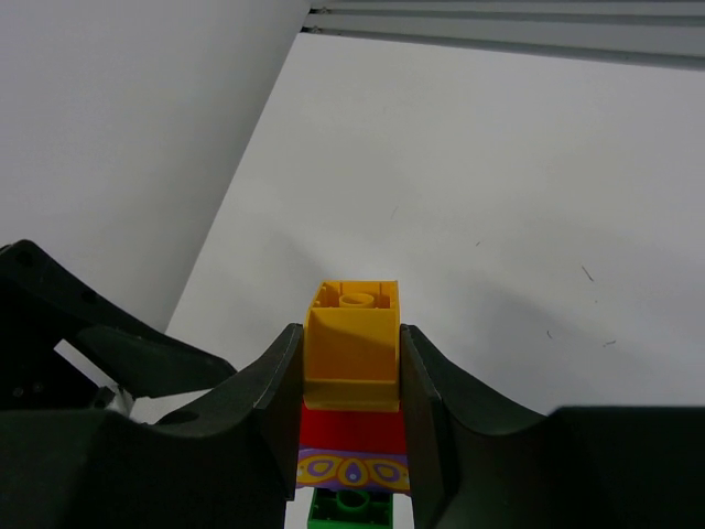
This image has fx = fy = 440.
(1) Which of the spot at pixel (491, 272) and the spot at pixel (674, 402) is at the front, depth-wise?
Solution: The spot at pixel (674, 402).
(2) Which object lies further away from the lens, the spot at pixel (190, 120) or the spot at pixel (472, 312)?
Solution: The spot at pixel (190, 120).
(3) How much extra depth does the spot at pixel (473, 171) have over the spot at pixel (109, 357)? I need it in centimeters.
Solution: 18.0 cm.
(4) Is the separation between the spot at pixel (105, 201) and the camera under 100 cm? (yes/no)
Solution: Yes.
